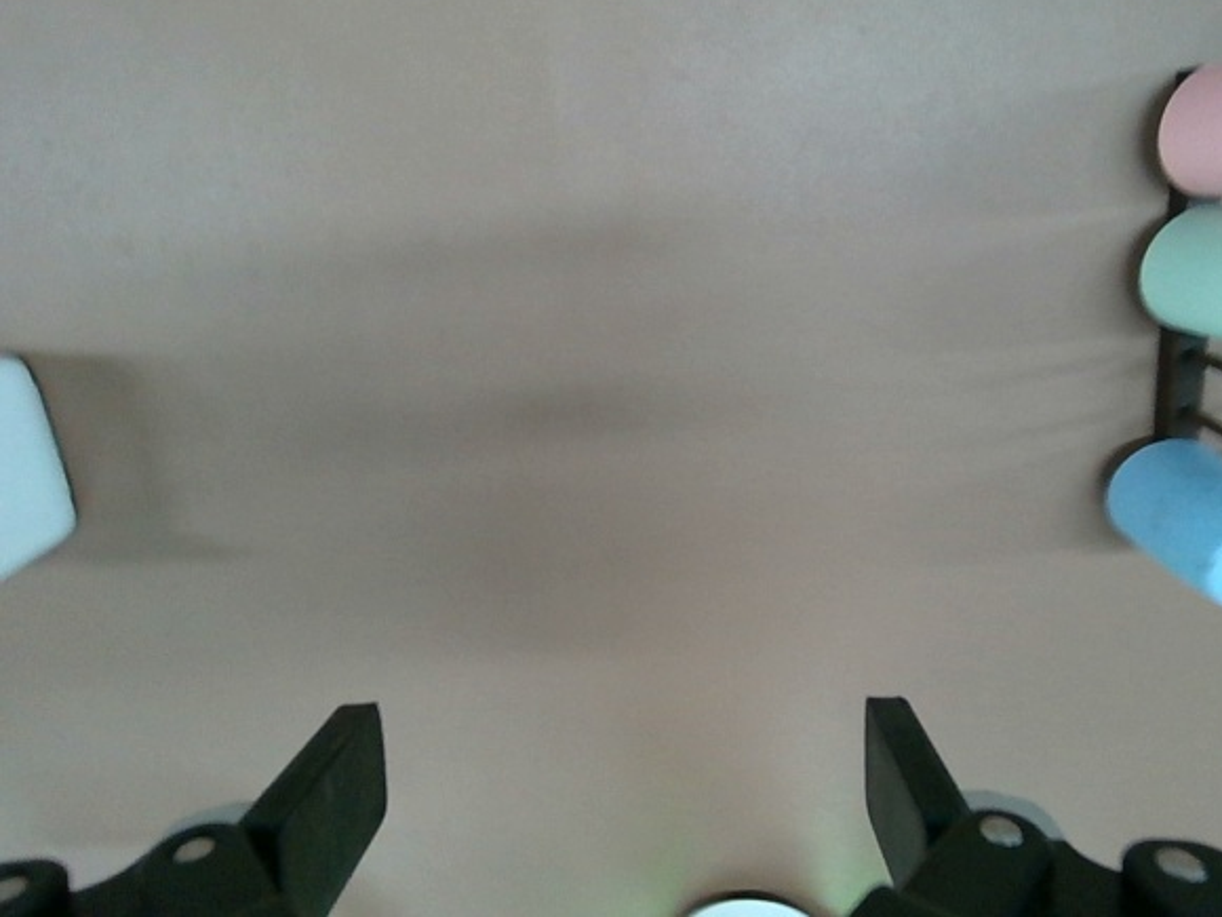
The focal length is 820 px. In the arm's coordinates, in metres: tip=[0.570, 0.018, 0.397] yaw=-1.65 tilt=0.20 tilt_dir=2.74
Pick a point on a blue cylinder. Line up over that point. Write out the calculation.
Blue cylinder: pixel (1208, 523)
Spot straight below the gripper: (695, 319)
Error right in the picture ≈ 0.297 m
Error up in the picture ≈ -0.098 m
Picture right, in the arm's axes = (cos(yaw), sin(yaw)) = (cos(-1.65), sin(-1.65)) = (-0.079, -0.997)
Picture up, in the arm's axes = (-sin(yaw), cos(yaw)) = (0.997, -0.079)
Move = error right × picture right + error up × picture up = 0.297 × (-0.079, -0.997) + (-0.098) × (0.997, -0.079) = (-0.121, -0.288) m
Goal = tip + move = (0.570, 0.018) + (-0.121, -0.288) = (0.449, -0.270) m
Distance to move = √((-0.121)² + (-0.288)²) = 0.312 m
Lined up already (within 0.02 m)? 0.312 ≥ 0.02, so no
